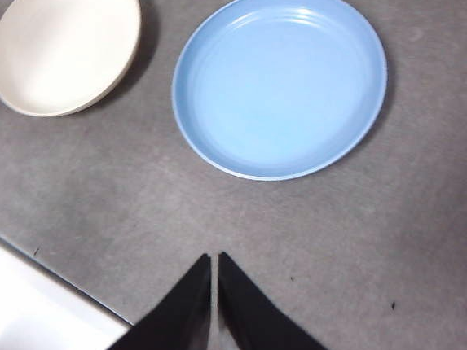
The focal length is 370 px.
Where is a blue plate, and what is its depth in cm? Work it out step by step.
Position in the image: (279, 82)
Edges: (172, 84), (386, 84)
Size in pixels = 386 - 172 = 214 px
Actual size ~ 20.1 cm
Distance from the camera = focal length * actual size / size in pixels = 370 * 20.1 / 214 = 34.8 cm
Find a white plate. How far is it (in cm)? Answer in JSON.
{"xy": [63, 45], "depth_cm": 45.1}
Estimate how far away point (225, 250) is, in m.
0.345
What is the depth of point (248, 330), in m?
0.076
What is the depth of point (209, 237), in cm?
35.2
